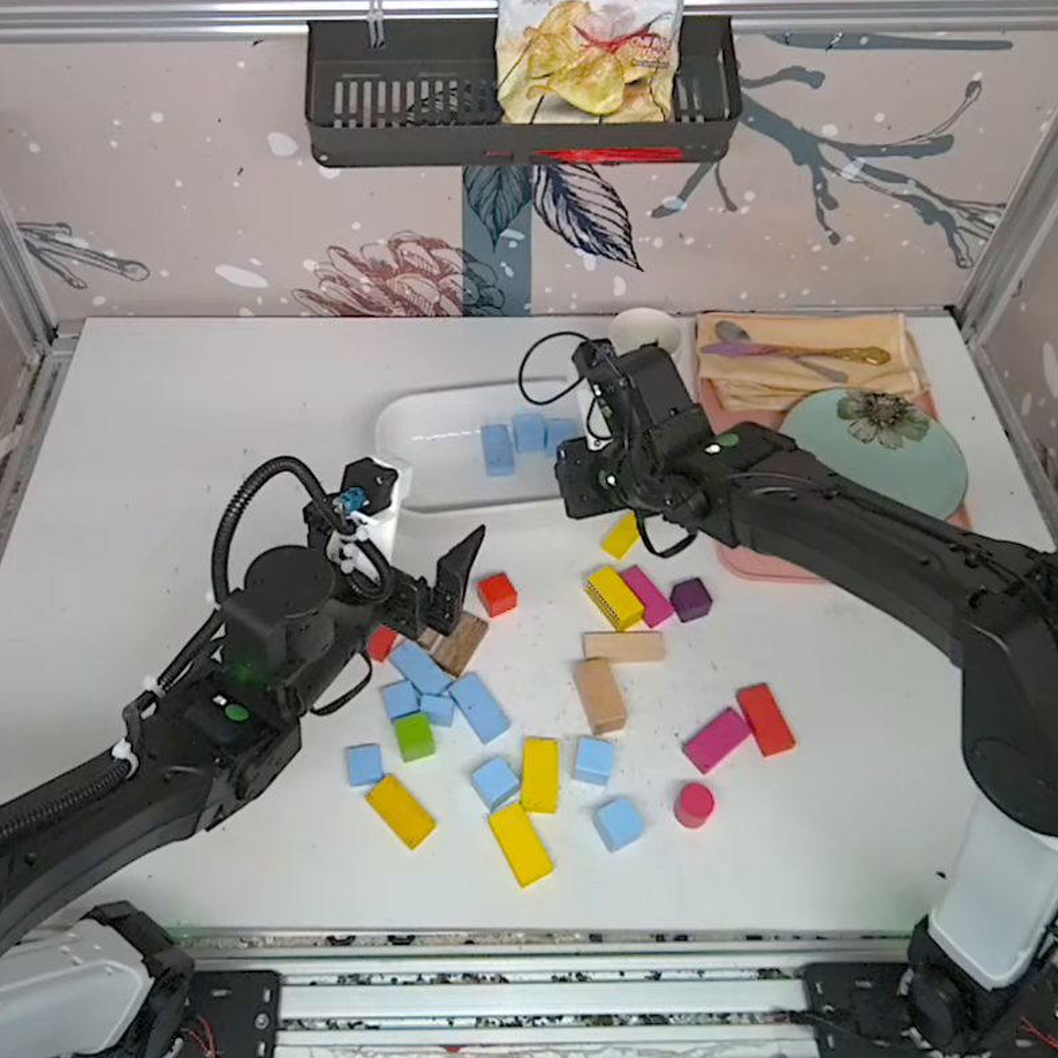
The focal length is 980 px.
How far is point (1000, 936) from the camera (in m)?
0.60
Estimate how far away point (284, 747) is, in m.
0.63
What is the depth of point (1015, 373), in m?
1.19
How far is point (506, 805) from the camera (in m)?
0.85
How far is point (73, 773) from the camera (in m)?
0.54
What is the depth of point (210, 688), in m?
0.65
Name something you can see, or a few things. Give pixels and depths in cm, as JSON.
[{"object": "blue cube", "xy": [493, 778], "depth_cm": 85.5}, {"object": "long yellow block", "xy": [526, 855], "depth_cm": 82.4}, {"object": "magenta long block", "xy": [712, 741], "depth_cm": 88.9}, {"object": "blue cube", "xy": [619, 823], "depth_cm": 83.2}, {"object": "long blue block", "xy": [481, 708], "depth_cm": 90.5}, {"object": "yellow block", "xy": [397, 808], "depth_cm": 85.4}]
